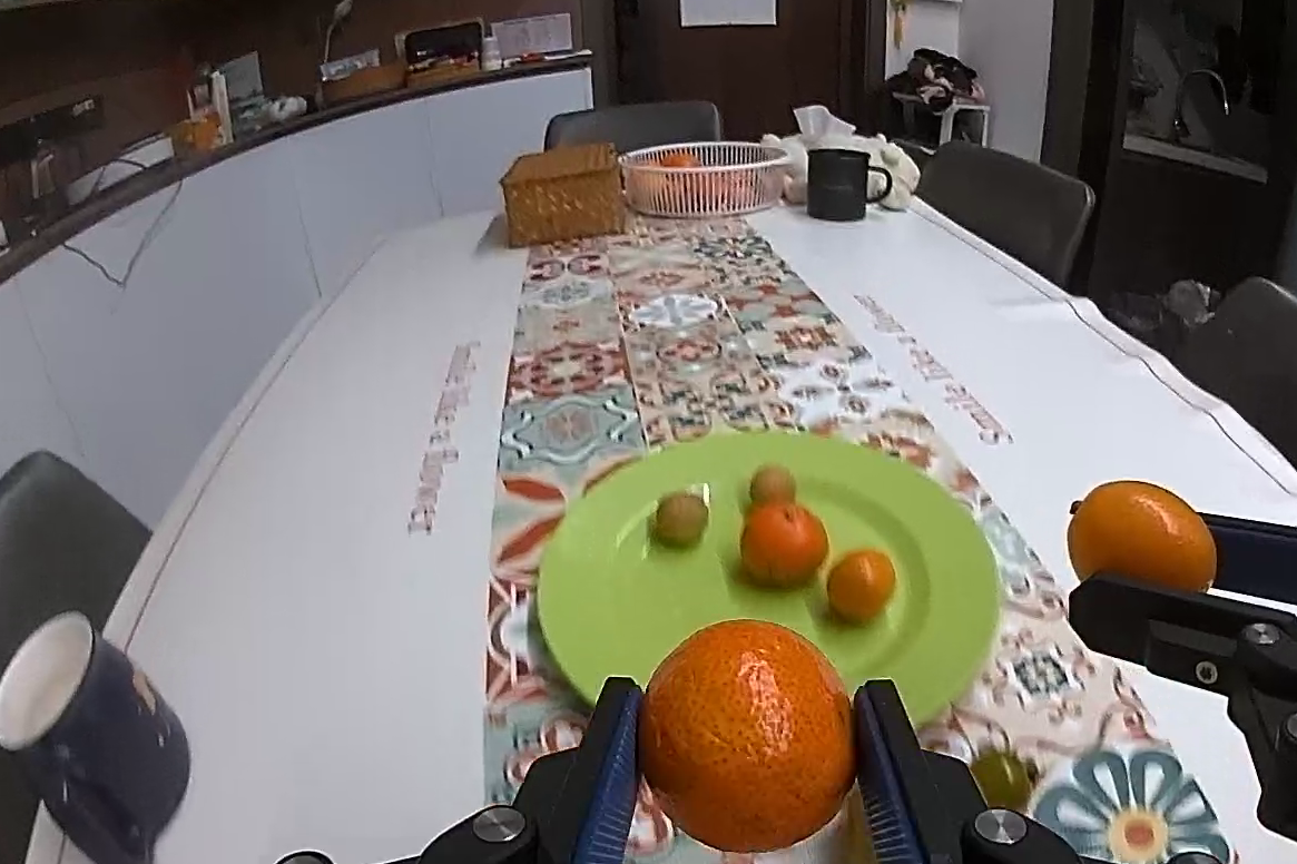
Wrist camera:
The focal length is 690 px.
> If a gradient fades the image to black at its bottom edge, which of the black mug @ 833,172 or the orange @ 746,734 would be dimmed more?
the orange
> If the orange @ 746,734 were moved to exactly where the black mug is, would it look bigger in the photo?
no
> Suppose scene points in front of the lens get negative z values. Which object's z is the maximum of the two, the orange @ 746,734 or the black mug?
the orange
